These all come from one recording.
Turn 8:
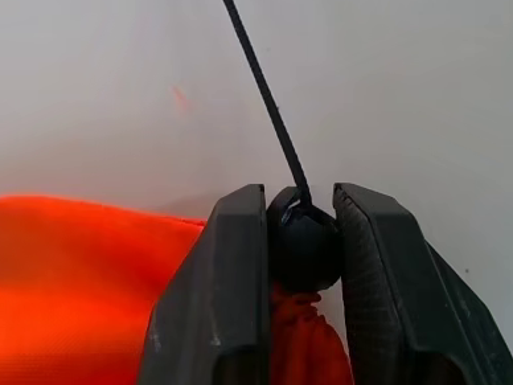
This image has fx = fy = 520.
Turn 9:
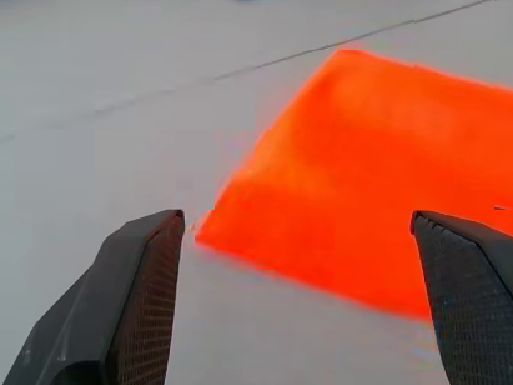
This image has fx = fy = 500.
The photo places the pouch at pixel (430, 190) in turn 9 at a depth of 7.7 inches.
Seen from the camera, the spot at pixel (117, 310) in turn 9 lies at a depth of 2.6 inches.
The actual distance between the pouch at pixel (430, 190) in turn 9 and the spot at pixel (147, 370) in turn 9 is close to 6.0 inches.
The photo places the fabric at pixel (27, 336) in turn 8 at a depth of 3.1 inches.
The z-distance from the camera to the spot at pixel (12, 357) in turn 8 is 3.0 inches.
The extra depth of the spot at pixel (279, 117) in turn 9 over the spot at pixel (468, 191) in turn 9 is 2.3 inches.
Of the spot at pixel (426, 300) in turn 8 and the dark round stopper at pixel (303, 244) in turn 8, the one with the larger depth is the dark round stopper at pixel (303, 244) in turn 8.
